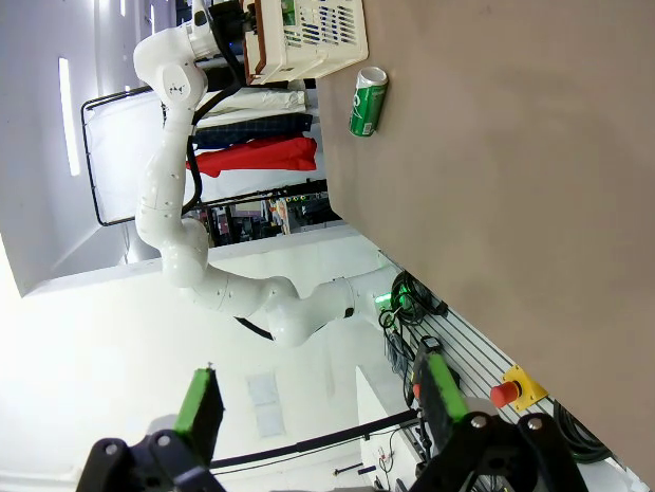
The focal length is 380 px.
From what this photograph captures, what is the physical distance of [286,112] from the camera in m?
1.945

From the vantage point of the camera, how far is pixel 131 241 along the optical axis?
13.492 feet

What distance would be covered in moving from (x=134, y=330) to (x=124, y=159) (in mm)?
1290

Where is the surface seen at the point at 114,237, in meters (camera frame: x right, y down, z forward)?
(-2.306, -0.100, 3.680)

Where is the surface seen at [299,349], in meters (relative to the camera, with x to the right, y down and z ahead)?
(-0.177, 0.652, 2.335)

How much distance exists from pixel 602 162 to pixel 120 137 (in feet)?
9.510

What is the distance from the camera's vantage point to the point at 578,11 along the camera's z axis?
0.751ft

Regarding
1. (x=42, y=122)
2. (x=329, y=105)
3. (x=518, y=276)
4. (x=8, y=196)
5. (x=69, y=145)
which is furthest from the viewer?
(x=69, y=145)

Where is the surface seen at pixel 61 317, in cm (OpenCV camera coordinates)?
(-158.3, 42.0, 184.7)

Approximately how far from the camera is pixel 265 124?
2.011 meters

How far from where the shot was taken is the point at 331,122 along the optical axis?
99.4cm

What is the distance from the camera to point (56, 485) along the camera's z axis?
200.7cm

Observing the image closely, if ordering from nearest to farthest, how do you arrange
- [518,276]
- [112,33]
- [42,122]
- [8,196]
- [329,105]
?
[518,276], [329,105], [8,196], [42,122], [112,33]

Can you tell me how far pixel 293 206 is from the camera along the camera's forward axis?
3.919 metres

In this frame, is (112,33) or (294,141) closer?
(294,141)

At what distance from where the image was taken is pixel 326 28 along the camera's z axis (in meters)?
0.633

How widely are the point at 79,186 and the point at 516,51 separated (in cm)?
361.0

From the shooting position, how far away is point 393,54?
57.8 centimetres

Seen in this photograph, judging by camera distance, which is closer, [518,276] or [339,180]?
[518,276]

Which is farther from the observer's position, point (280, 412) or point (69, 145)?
point (69, 145)

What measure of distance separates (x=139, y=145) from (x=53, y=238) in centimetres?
98.2

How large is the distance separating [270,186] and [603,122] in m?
2.683

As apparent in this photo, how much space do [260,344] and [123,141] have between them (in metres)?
1.769
